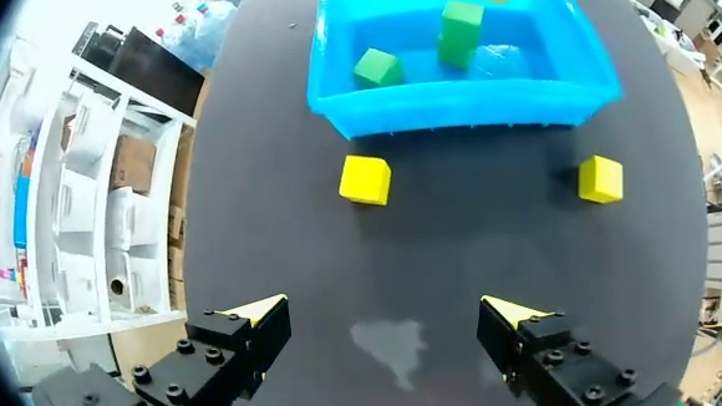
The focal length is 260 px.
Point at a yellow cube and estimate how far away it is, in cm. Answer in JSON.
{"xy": [366, 174], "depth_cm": 18.8}
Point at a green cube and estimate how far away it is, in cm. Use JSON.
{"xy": [377, 69], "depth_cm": 19.4}
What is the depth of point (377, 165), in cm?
18.8
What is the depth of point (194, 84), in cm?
116.5
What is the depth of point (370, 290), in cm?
20.5
